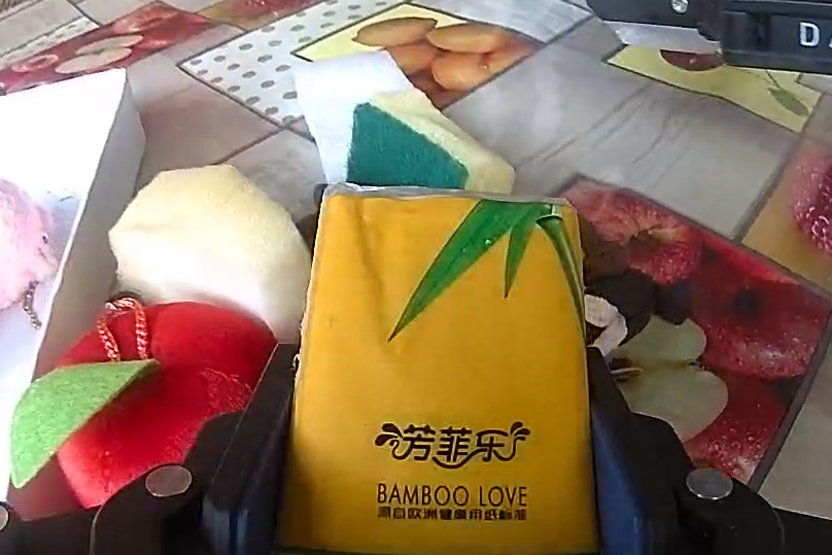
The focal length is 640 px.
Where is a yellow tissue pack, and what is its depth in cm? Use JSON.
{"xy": [444, 353], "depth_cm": 9.9}
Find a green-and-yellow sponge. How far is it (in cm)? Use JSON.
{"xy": [423, 147], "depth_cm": 20.6}
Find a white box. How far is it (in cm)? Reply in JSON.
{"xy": [94, 199], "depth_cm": 20.5}
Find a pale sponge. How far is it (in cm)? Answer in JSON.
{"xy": [207, 240], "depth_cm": 15.1}
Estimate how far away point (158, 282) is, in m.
0.156
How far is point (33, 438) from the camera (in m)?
0.100
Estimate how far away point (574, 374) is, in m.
0.098
